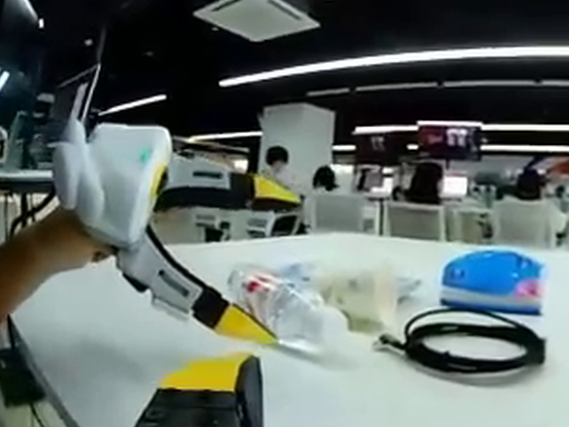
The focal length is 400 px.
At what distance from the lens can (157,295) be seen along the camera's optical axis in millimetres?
284

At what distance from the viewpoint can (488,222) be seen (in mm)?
3130

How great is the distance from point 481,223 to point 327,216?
1.459m

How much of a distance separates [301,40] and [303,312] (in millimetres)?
4810

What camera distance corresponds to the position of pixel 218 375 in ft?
0.355

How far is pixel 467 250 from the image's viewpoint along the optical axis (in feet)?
3.447

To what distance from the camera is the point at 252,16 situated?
3.909m

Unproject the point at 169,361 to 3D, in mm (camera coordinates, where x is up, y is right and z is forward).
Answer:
(-118, -104, 310)

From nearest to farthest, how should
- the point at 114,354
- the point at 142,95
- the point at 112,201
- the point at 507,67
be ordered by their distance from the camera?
the point at 112,201
the point at 114,354
the point at 507,67
the point at 142,95

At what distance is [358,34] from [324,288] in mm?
4512

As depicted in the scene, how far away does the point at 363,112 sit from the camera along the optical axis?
555.3 cm

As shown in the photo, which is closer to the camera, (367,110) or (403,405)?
(403,405)

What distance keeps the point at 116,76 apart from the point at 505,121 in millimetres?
5915

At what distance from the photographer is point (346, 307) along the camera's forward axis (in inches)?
16.29

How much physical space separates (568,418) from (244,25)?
4561 millimetres

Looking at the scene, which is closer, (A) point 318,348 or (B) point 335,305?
(A) point 318,348

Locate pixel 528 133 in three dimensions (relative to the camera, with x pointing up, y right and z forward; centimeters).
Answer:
(112.5, 332.5, 474.9)

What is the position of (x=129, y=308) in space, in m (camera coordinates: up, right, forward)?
(-0.108, -0.189, 0.439)

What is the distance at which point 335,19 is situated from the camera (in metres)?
4.091

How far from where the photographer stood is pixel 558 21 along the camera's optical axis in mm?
3073

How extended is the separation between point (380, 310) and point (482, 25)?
4275mm

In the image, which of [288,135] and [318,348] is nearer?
[318,348]

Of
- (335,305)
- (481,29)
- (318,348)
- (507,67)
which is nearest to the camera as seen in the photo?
(318,348)
